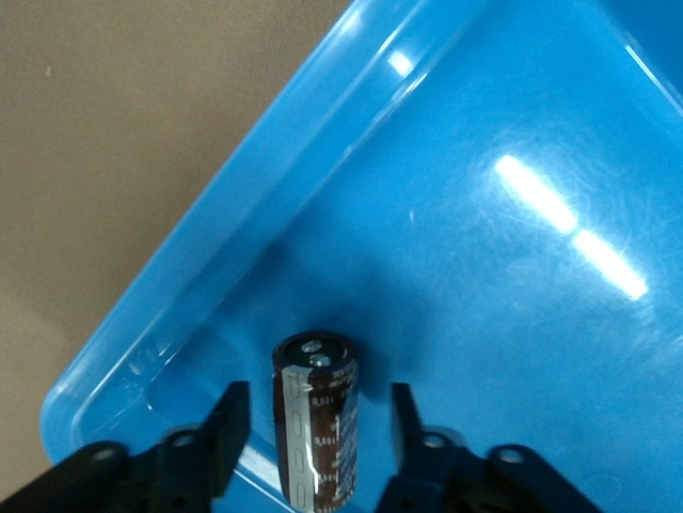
In camera coordinates, the tray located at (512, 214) has a depth of 14 centimetres.
From the hand camera's perspective, the tray is offset from the gripper centerline by 8 centimetres up.
From the end effector fingertips to the dark-brown electrolytic capacitor it is 3 centimetres.
